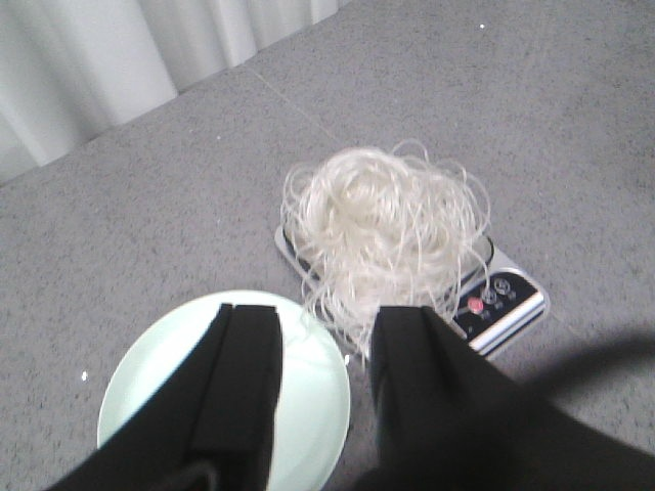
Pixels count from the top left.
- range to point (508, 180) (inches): 20.0
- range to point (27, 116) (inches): 21.0
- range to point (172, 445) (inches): 2.7
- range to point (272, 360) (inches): 3.8
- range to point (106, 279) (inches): 18.5
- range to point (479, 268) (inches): 16.2
